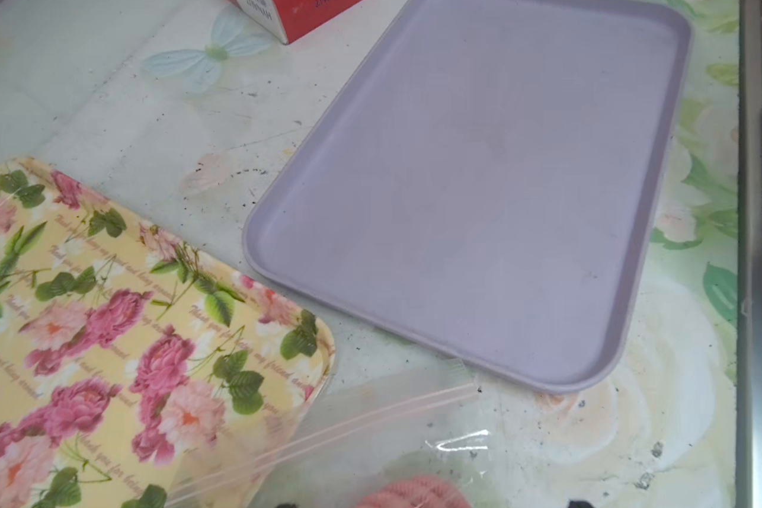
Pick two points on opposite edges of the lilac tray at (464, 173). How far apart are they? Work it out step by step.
True span ≈ 22.7 cm
Edges: (313, 128), (654, 211)
Apparent span = sqrt((654 - 313)^2 + (211 - 128)^2) = 351 px
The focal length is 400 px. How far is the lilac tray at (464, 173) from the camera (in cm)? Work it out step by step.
Distance = focal length * true span / apparent span = 400 * 22.7 / 351 = 25.9 cm
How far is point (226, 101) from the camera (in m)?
0.318
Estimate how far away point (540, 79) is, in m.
0.295
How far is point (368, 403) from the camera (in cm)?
20.0
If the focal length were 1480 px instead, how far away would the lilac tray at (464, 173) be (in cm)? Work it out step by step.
Distance = focal length * true span / apparent span = 1480 * 22.7 / 351 = 95.7 cm
